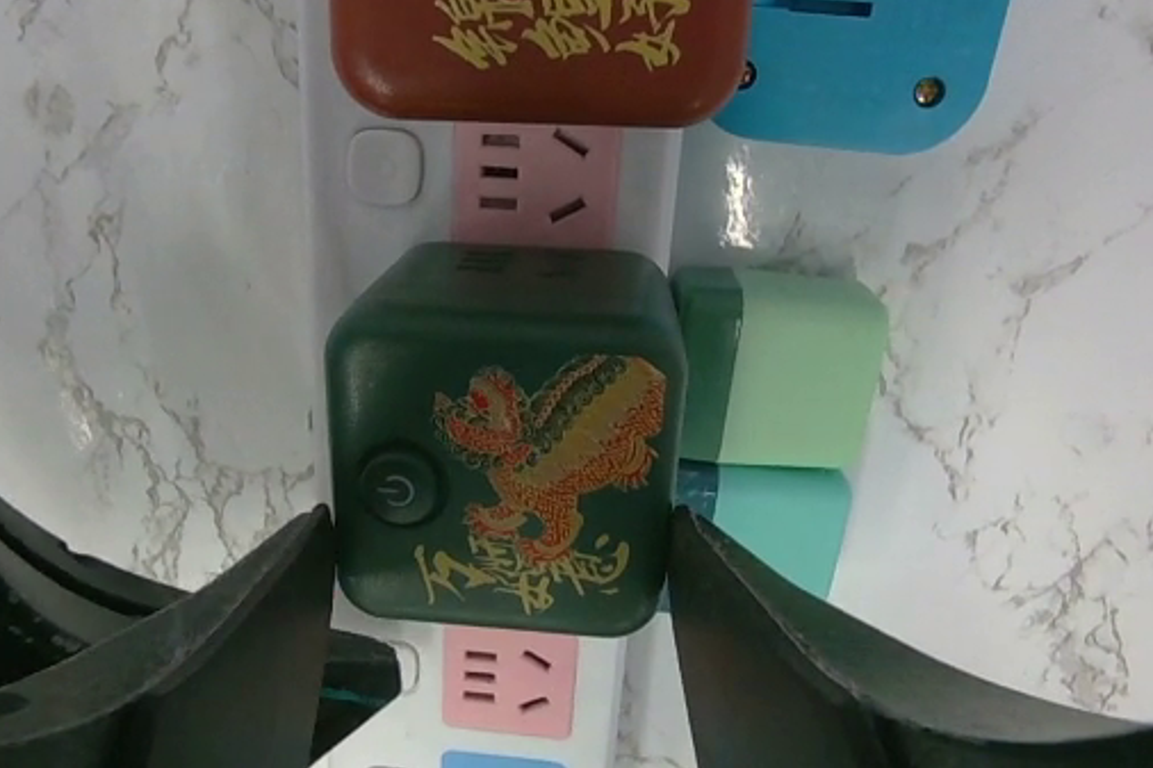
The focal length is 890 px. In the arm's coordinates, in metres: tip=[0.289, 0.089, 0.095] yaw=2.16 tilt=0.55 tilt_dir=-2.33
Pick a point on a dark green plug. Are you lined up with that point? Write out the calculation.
Dark green plug: at (497, 463)
Spot straight below the gripper: (499, 534)
Error right in the image ≈ 0.001 m
Error up in the image ≈ 0.016 m
Image right, in the arm's axes = (cos(yaw), sin(yaw)) = (cos(2.16), sin(2.16)) = (-0.556, 0.831)
Image up, in the arm's axes = (-sin(yaw), cos(yaw)) = (-0.831, -0.556)
Move = error right · image right + error up · image up = 0.001 · (-0.556, 0.831) + 0.016 · (-0.831, -0.556) = (-0.014, -0.008) m
New position = tip + move = (0.289, 0.089) + (-0.014, -0.008) = (0.275, 0.081) m
Distance to move = √((-0.014)² + (-0.008)²) = 0.016 m
Lined up (within 0.02 m)? 0.016 < 0.02, so yes
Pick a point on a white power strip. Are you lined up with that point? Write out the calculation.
White power strip: at (634, 169)
Spot straight below the gripper: (499, 534)
Error right in the image ≈ 0.021 m
Error up in the image ≈ 0.056 m
Image right, in the arm's axes = (cos(yaw), sin(yaw)) = (cos(2.16), sin(2.16)) = (-0.556, 0.831)
Image up, in the arm's axes = (-sin(yaw), cos(yaw)) = (-0.831, -0.556)
Move = error right · image right + error up · image up = 0.021 · (-0.556, 0.831) + 0.056 · (-0.831, -0.556) = (-0.058, -0.014) m
New position = tip + move = (0.289, 0.089) + (-0.058, -0.014) = (0.231, 0.075) m
Distance to move = √((-0.058)² + (-0.014)²) = 0.060 m
Lined up (within 0.02 m)? 0.060 ≥ 0.02, so no
